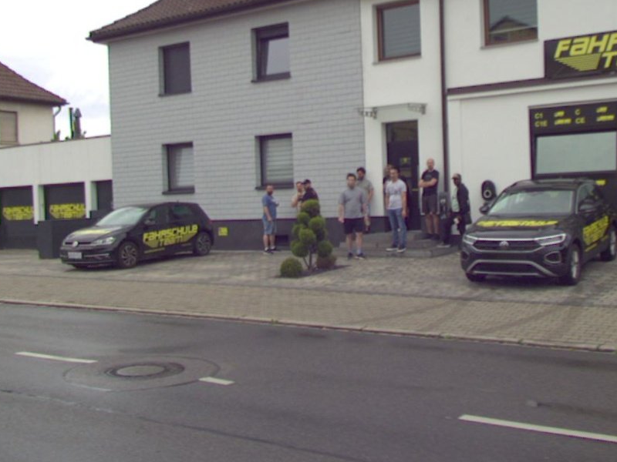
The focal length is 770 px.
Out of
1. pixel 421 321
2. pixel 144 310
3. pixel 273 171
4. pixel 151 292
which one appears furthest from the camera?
pixel 273 171

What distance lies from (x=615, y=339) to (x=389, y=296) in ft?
13.1

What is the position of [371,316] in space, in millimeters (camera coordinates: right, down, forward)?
(854, 1132, 10510)

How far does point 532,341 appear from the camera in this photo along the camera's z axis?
873cm

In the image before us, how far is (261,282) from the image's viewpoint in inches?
551

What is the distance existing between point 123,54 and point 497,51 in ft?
38.9

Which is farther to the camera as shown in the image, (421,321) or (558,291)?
(558,291)

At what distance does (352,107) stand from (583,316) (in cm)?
1037

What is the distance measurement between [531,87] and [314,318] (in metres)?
8.45

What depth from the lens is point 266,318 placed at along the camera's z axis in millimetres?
10909

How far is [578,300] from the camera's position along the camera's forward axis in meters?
10.8

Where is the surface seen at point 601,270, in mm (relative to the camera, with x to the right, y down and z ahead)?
(5035, 657, 13206)

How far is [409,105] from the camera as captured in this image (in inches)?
712

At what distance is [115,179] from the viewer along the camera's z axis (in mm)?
23763

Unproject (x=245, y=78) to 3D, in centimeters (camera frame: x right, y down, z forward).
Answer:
(-171, -402, 2078)

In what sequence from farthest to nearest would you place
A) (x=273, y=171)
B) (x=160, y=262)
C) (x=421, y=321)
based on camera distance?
1. (x=273, y=171)
2. (x=160, y=262)
3. (x=421, y=321)

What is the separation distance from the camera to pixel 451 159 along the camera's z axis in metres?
17.5

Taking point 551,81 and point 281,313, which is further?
point 551,81

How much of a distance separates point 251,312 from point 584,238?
17.7ft

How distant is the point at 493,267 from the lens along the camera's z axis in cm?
1196

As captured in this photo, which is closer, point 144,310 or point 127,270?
point 144,310

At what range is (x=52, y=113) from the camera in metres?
37.9

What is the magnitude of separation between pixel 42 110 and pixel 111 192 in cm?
1568
